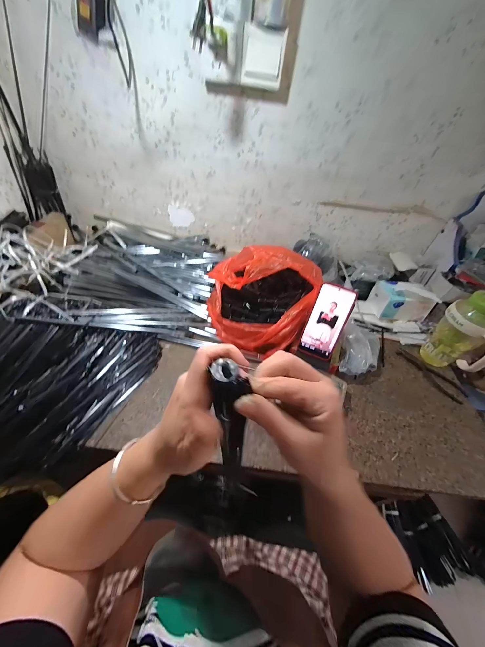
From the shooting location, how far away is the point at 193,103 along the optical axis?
1.960ft

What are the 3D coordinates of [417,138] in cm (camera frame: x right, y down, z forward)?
(44.3, -46.7, 62.1)

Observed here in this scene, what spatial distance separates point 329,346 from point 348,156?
0.509 metres

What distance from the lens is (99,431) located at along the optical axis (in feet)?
1.540

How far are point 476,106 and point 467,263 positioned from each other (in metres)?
0.371

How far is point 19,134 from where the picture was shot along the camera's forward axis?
0.637m

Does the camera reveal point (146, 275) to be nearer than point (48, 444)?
No

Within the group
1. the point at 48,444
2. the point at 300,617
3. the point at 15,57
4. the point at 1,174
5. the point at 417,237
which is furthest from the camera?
the point at 417,237

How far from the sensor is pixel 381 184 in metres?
0.696

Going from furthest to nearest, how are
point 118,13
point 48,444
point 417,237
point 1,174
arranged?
1. point 417,237
2. point 1,174
3. point 118,13
4. point 48,444

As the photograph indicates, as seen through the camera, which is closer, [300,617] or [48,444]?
[300,617]

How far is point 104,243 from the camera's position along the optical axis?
757 mm

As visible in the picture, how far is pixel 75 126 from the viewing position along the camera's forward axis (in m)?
0.656

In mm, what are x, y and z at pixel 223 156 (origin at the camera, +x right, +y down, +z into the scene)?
(-51, -458, 673)

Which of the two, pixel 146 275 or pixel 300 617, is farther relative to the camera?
pixel 146 275

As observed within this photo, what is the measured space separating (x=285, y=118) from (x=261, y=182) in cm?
15.3

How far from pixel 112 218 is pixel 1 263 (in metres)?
0.372

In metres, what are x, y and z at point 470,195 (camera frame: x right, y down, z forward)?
(0.652, -0.365, 0.702)

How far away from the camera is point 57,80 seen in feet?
1.901

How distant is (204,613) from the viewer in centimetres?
22.2

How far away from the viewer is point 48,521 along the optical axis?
243 mm

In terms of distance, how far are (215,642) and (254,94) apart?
0.883 m

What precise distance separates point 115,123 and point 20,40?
208 mm
